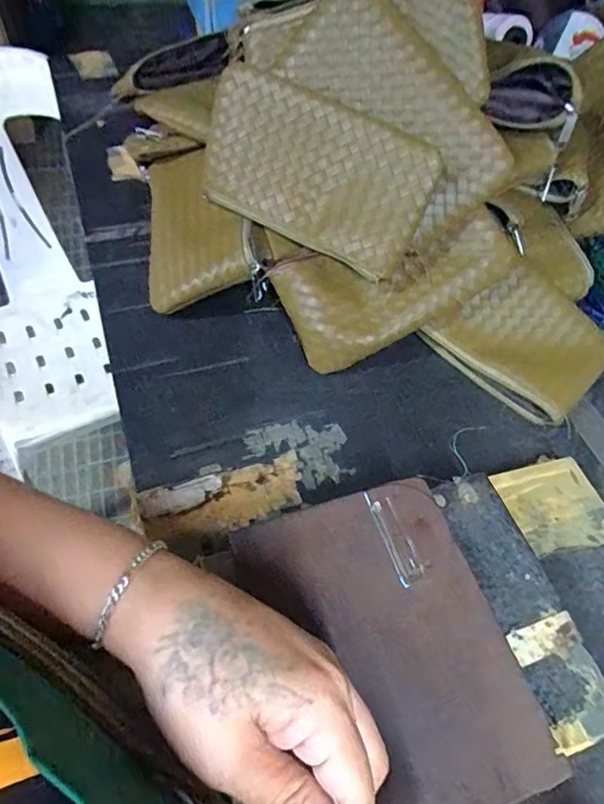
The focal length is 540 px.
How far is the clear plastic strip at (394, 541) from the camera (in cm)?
33.7
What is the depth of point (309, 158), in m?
0.45
